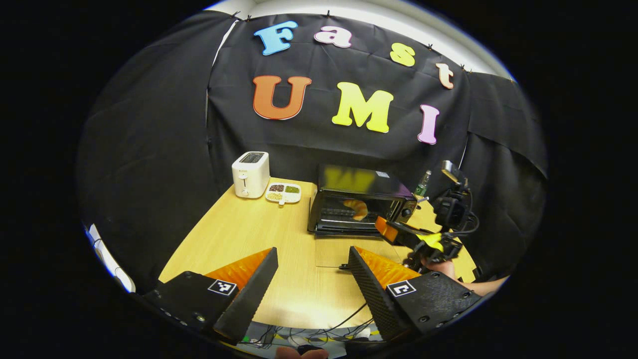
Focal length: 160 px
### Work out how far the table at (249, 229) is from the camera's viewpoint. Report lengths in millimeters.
455mm

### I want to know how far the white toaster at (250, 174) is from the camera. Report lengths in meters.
0.545m

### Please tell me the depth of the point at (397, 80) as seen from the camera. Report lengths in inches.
24.5in

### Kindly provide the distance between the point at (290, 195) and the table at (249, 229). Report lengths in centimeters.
25.2cm

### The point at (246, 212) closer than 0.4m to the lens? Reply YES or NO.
NO

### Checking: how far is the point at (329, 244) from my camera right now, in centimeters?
45.2cm

